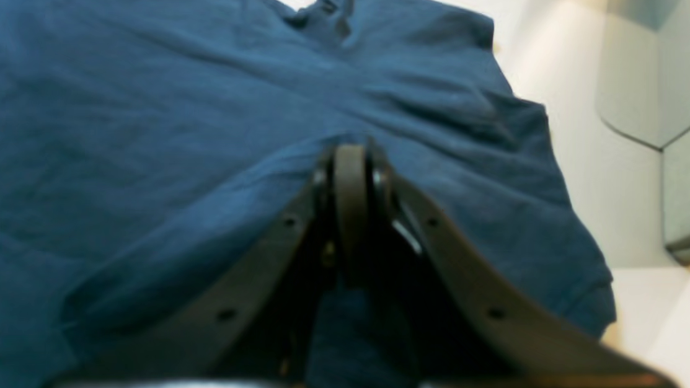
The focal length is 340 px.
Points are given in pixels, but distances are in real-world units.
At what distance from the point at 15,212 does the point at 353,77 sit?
0.23m

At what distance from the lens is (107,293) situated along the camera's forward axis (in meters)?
0.16

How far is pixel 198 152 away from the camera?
0.745ft

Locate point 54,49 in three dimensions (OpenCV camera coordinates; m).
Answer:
(-0.212, -0.105, 0.258)

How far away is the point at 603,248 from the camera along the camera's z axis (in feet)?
0.73

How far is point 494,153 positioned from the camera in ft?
0.83

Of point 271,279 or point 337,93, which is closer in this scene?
point 271,279

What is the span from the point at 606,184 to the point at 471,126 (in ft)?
0.37

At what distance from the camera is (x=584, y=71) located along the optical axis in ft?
1.04

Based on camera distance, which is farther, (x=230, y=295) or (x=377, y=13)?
(x=377, y=13)

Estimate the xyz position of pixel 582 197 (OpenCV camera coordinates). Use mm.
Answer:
(177, 2, 243)

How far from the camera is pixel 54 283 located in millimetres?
177

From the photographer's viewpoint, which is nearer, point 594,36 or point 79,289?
point 79,289

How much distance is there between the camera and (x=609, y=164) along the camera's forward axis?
0.26m

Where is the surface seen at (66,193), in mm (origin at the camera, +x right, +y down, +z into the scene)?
(-160, -1, 203)

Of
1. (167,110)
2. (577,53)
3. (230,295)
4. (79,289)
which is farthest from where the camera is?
(577,53)

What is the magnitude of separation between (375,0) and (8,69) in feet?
0.97

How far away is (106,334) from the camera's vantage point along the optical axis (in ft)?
0.51

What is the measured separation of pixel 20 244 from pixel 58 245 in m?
0.02

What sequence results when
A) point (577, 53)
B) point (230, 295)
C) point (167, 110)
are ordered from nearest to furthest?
1. point (230, 295)
2. point (167, 110)
3. point (577, 53)

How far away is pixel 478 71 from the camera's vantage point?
0.30 meters

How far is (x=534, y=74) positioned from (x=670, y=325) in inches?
8.84

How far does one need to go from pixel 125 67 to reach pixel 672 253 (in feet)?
1.35
